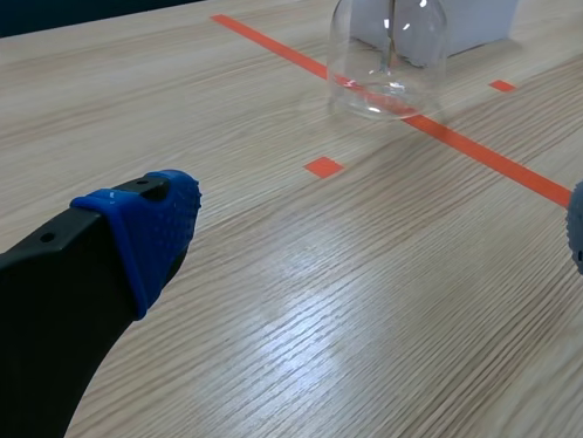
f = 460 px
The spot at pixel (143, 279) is 11.5cm above the tabletop.
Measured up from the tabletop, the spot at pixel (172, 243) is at 11.4cm.
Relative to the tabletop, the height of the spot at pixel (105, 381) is 0.0cm.
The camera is 18.5cm above the tabletop.
